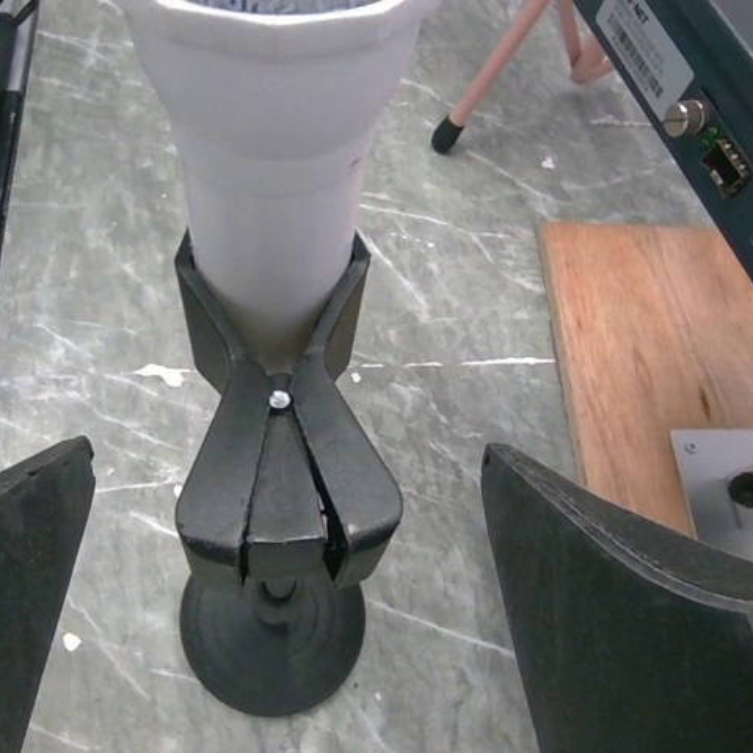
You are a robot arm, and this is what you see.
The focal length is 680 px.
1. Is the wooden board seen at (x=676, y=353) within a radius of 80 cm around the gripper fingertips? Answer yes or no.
Yes
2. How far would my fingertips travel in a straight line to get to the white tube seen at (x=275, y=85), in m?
0.083
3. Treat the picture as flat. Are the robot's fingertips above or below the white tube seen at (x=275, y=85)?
Below
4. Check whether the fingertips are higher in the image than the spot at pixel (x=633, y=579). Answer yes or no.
Yes
